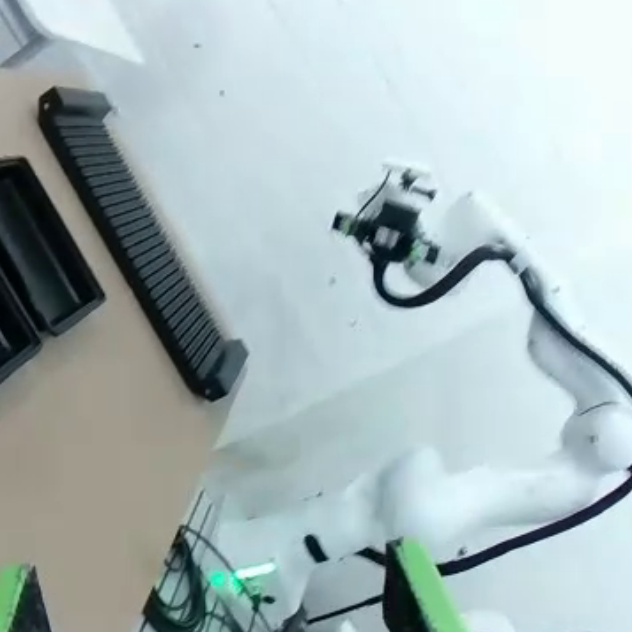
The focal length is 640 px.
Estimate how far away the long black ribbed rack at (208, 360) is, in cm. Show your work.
Actual size ≈ 46.8 cm
Edge pixels: (59, 89), (229, 392)
Size in pixels = √((229 − 59)² + (392 − 89)²) = 347 px
Distance = focal length × actual size ÷ size in pixels = 640 × 46.8 ÷ 347 = 86.3 cm
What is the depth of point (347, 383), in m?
2.038
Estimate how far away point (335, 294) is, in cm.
196.4
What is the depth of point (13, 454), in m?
0.497
